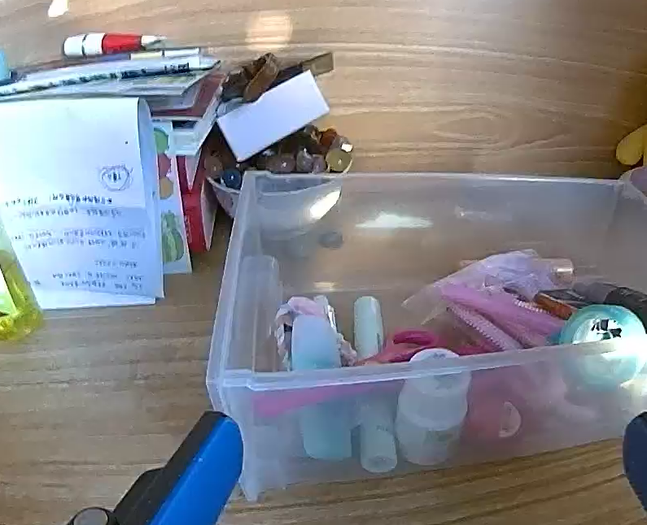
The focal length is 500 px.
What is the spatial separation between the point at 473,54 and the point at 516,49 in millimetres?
40

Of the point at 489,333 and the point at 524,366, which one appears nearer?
the point at 524,366

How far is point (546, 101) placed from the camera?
409 millimetres

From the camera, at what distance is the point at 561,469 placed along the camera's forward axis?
200 mm

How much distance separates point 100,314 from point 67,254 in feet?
0.144

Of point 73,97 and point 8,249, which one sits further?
point 8,249

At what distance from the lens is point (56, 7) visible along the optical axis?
1.066 ft

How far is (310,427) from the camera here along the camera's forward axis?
0.571 ft

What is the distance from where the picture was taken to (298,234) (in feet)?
1.004

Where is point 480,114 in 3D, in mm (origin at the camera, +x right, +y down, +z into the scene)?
(135, -133, 414)

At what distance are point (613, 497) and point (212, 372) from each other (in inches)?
7.18

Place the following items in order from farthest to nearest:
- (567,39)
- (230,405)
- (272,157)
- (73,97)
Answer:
(567,39)
(272,157)
(73,97)
(230,405)

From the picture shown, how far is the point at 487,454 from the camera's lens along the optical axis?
20.3cm

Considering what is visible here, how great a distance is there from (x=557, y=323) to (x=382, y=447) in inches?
4.86

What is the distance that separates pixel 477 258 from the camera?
1.048 feet

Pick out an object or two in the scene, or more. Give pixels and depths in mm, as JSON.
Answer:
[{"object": "pink bag", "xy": [500, 284], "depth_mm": 278}]

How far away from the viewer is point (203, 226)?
1.094 feet

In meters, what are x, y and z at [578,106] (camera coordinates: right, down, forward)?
(0.234, -0.152, 0.413)
